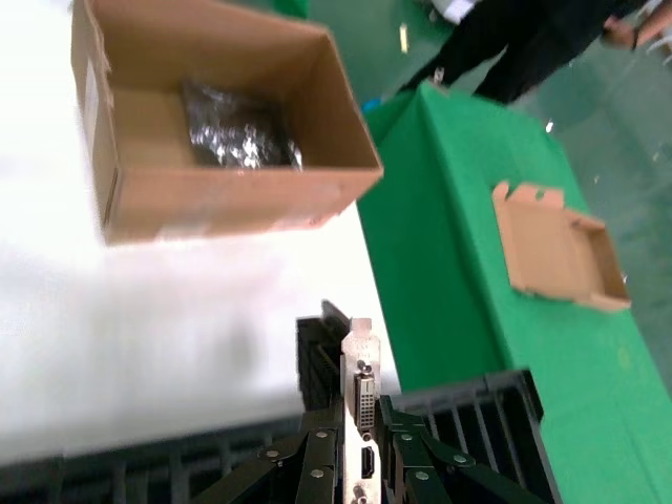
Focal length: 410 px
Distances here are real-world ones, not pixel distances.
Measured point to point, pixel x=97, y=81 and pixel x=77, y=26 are 9.6 cm apart.
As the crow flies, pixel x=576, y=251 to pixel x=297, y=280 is 84.5 cm.
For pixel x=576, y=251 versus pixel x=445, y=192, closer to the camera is pixel x=445, y=192.
